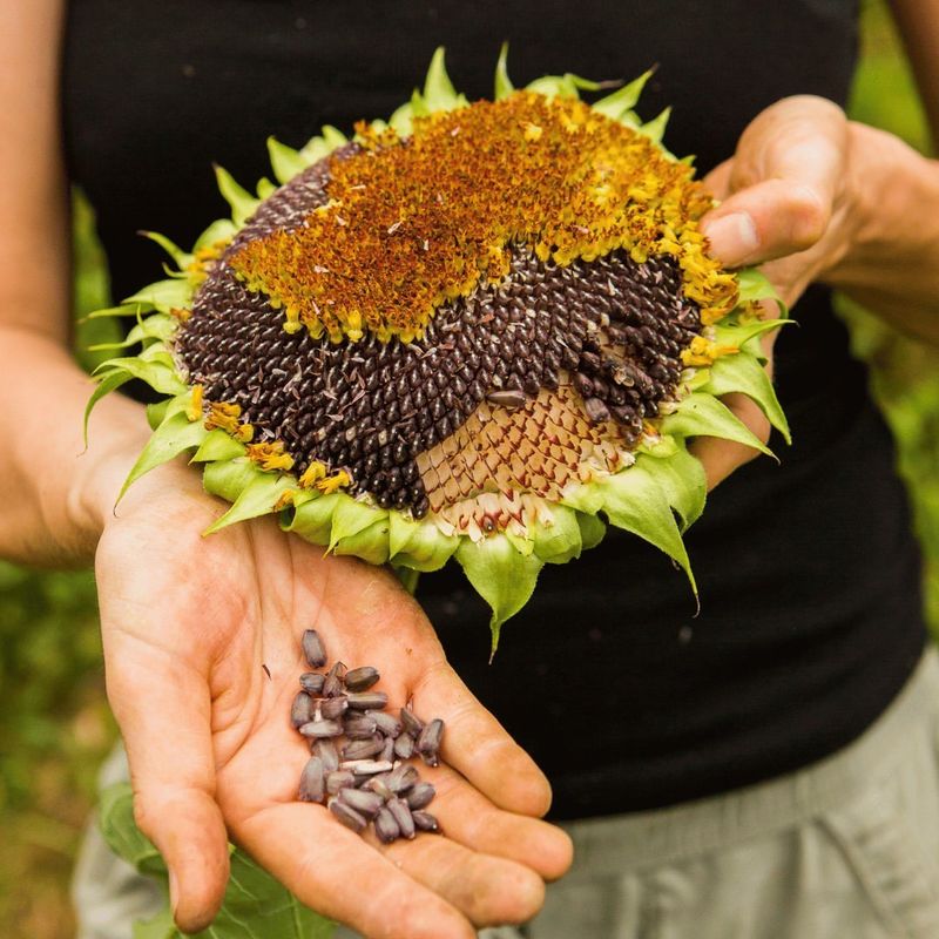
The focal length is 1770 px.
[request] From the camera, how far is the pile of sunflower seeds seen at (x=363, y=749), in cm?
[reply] Roughly 40.4 cm.
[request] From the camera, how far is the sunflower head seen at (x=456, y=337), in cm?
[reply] Roughly 40.1 cm.
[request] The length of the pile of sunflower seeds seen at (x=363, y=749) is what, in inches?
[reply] It comes to about 2.0 in.
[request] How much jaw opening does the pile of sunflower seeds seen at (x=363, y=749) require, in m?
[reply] 0.035 m or so.
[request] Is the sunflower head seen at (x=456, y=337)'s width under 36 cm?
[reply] yes
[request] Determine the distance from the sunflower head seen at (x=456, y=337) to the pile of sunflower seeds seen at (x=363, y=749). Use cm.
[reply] About 9.6 cm.
